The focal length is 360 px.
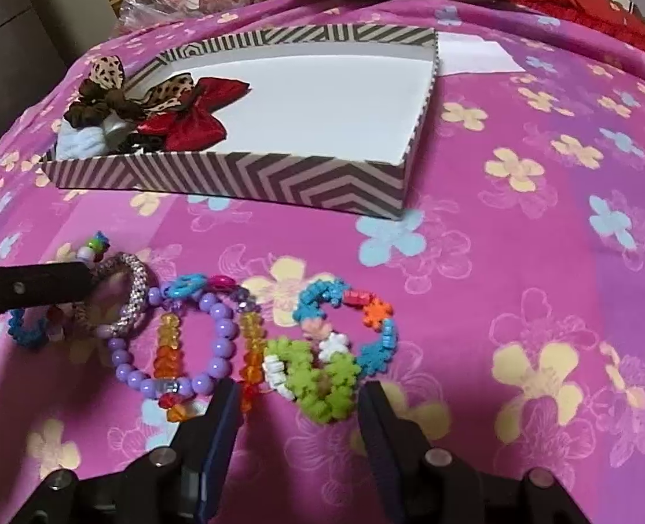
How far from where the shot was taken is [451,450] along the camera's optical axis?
0.368ft

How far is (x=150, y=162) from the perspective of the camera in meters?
0.20

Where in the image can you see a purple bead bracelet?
(223, 347)

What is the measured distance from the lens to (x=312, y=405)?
12.4 cm

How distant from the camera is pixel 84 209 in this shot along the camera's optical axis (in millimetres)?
243

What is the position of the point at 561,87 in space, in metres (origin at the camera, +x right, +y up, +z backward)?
(0.241, 0.180, -0.264)

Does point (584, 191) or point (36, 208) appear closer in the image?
point (584, 191)

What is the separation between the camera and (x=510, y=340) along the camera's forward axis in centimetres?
13.4

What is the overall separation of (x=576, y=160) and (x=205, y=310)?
0.849ft

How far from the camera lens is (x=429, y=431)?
118mm

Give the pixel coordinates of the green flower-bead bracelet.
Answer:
(320, 377)

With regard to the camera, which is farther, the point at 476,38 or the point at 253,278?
the point at 476,38

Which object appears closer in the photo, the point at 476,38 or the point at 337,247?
the point at 337,247

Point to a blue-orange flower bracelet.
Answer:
(358, 319)

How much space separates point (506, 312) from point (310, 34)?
0.32m

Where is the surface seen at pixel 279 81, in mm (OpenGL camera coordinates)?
(-37, 172, -304)

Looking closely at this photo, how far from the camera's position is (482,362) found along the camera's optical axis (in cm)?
13.1

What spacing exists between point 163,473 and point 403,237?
0.15 meters

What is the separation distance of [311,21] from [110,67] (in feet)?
0.89

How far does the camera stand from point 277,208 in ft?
0.65
